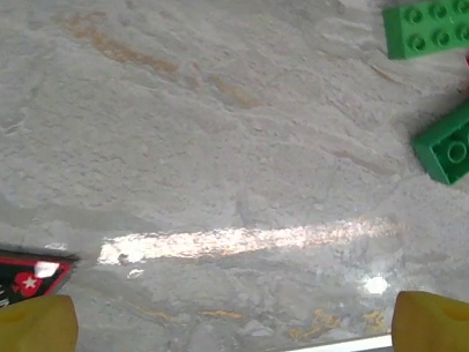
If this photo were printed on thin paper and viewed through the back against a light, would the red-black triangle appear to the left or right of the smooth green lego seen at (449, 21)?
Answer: right
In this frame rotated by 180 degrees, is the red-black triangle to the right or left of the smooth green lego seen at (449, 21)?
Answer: right
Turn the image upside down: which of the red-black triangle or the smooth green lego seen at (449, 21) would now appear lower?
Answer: the smooth green lego
